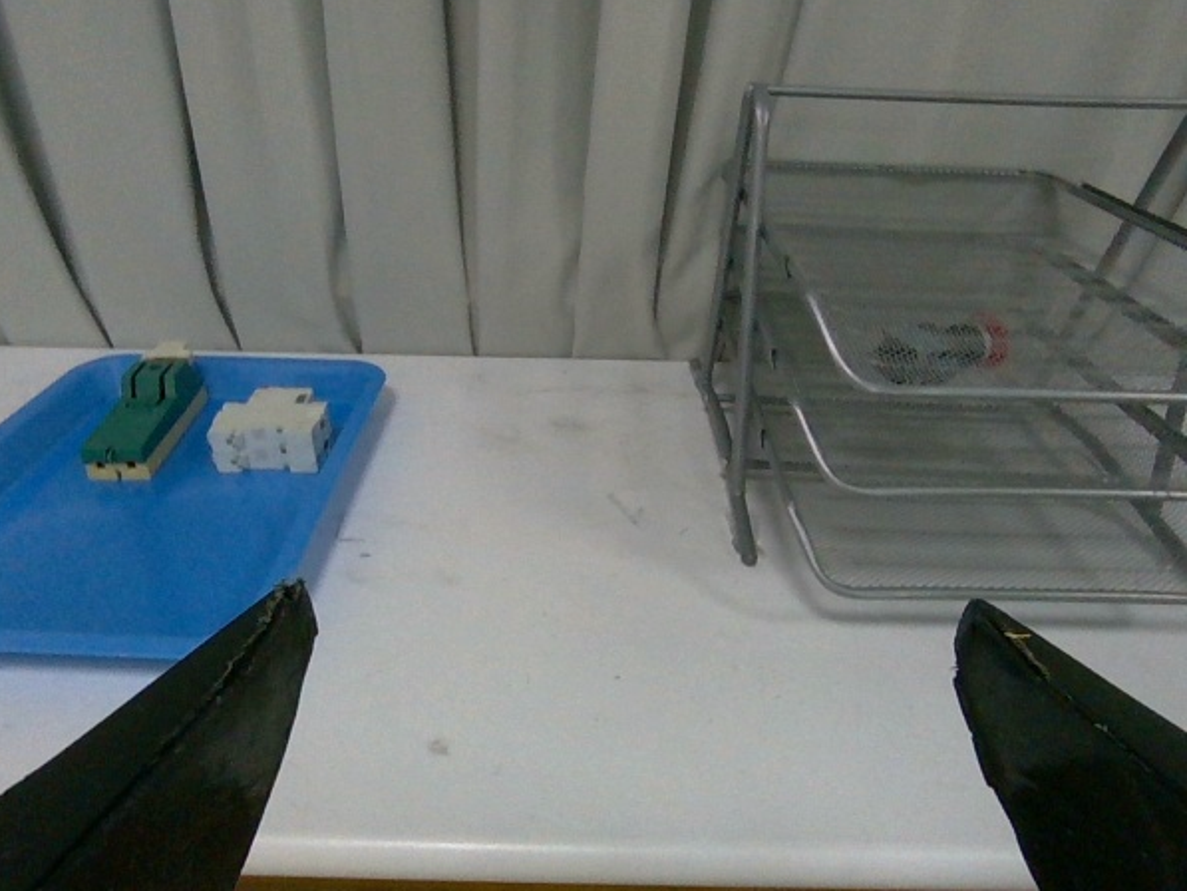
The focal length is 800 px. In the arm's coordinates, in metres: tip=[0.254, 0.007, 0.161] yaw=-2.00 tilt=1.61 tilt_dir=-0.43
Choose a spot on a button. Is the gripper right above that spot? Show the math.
Button: pixel (943, 349)
Going straight down, the gripper lands: below the picture
Offset right in the picture ≈ 0.199 m
Offset up in the picture ≈ 0.302 m
Picture right, in the arm's axes = (cos(yaw), sin(yaw)) = (cos(-2.00), sin(-2.00)) = (-0.416, -0.909)
Picture up, in the arm's axes = (-sin(yaw), cos(yaw)) = (0.909, -0.416)
Move = offset right × picture right + offset up × picture up = 0.199 × (-0.416, -0.909) + 0.302 × (0.909, -0.416) = (0.192, -0.307) m
Goal = tip + move = (0.254, 0.007) + (0.192, -0.307) = (0.446, -0.300) m
Distance to move = √(0.192² + (-0.307)²) = 0.362 m
Lined up (within 0.02 m)? 0.362 ≥ 0.02, so no
